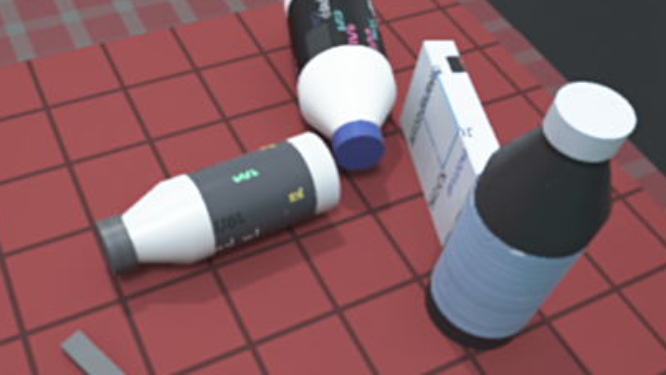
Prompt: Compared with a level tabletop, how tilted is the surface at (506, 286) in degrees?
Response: 90

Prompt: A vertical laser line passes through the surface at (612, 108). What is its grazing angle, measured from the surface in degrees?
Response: 90

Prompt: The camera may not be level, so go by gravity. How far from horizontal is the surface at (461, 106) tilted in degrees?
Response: 1

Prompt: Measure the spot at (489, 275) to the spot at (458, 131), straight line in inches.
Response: 3.6

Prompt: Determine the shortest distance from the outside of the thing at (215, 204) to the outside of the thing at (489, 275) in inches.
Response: 2.6

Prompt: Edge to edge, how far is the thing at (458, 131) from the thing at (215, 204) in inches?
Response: 2.4

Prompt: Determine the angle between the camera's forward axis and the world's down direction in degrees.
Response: 41

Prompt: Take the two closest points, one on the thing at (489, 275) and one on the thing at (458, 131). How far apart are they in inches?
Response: 0.4

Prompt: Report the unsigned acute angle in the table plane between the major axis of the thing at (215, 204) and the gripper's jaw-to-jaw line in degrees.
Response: 29

